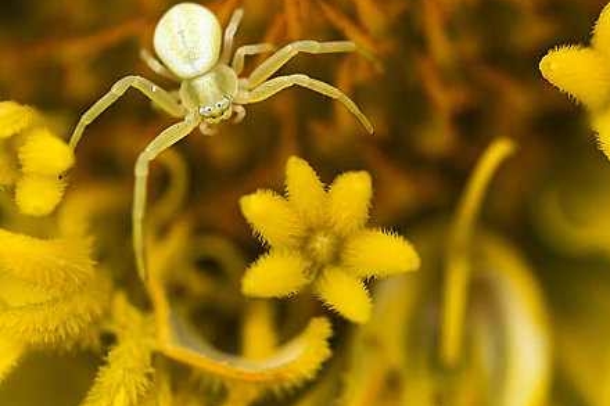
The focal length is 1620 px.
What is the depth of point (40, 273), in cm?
8.7
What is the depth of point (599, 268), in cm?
10.3
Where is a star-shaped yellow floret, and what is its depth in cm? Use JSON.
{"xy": [322, 241], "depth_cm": 8.7}
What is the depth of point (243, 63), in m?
0.099
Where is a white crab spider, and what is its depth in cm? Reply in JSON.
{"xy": [207, 86], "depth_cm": 9.8}
